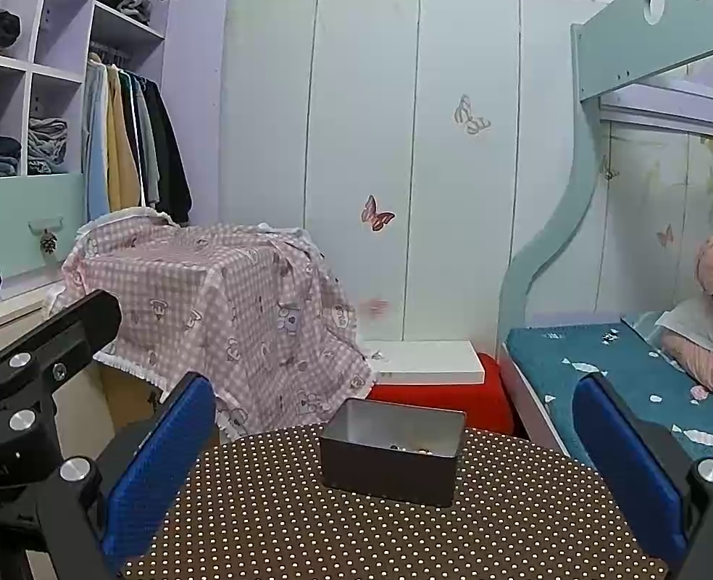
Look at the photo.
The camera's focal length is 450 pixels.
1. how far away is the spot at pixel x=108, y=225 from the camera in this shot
~45.1 in
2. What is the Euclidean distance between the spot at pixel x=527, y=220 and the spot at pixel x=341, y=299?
~30.3 in
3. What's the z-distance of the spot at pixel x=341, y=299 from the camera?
~58.7 in
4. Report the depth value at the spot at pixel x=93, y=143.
~43.4 in
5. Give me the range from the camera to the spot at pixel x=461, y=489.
~17.7 in
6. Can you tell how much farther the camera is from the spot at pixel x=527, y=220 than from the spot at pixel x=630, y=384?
~17.2 in
